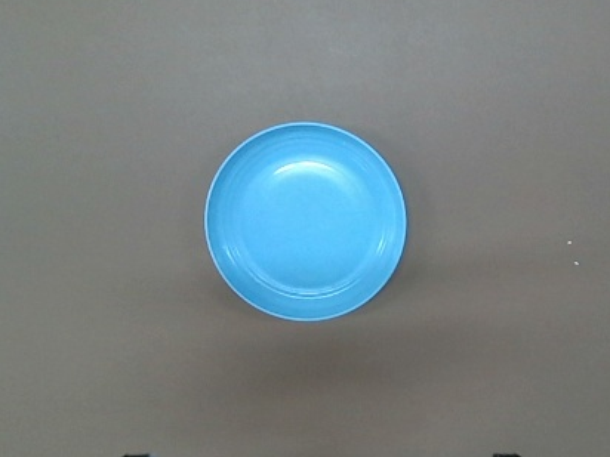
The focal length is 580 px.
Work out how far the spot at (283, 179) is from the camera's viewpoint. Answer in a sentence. I'd say 0.581m.
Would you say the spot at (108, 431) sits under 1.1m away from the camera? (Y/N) Y
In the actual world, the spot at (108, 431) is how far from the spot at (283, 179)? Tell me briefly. Looks like 0.340m.
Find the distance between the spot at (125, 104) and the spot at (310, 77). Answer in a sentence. It comes to 0.184m.
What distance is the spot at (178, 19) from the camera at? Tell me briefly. Estimated at 0.570m.
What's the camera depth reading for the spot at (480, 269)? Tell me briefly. 0.585m, roughly.
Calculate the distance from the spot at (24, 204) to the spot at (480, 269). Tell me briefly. Around 0.472m.
